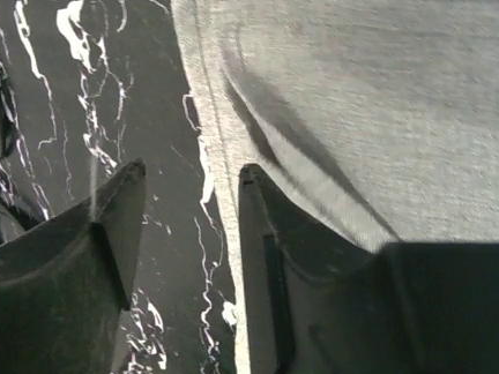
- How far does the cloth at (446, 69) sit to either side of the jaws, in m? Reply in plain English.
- The left-right offset of the cloth at (446, 69) with respect to the end effector is 0.084 metres to the right.
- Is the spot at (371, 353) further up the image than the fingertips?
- No.
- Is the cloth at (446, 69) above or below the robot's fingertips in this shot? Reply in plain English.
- In the shot, the cloth at (446, 69) is above the robot's fingertips.
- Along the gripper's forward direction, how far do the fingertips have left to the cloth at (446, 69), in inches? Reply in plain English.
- The fingertips would draw even with the cloth at (446, 69) after a forward move of 1.3 inches.
